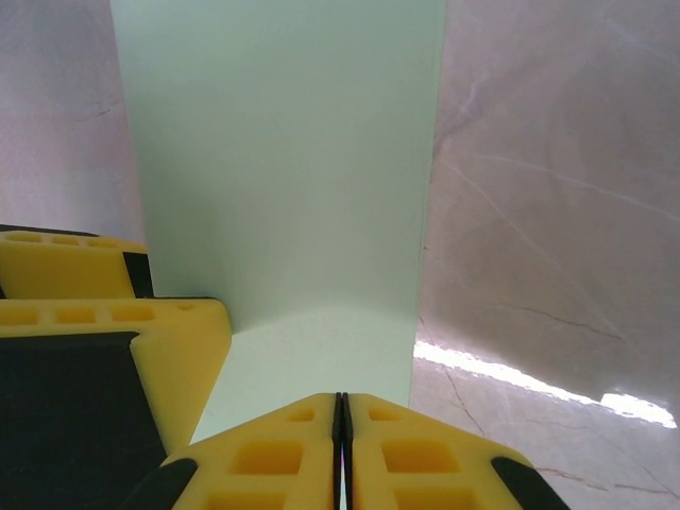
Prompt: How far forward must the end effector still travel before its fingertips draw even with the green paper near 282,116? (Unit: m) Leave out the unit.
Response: 0.050

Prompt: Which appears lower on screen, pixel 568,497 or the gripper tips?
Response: pixel 568,497

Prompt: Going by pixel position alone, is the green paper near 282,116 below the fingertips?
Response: no

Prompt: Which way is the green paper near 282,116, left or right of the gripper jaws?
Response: left

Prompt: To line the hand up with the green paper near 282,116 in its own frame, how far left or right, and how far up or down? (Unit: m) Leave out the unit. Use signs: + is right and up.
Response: (-0.016, 0.057)

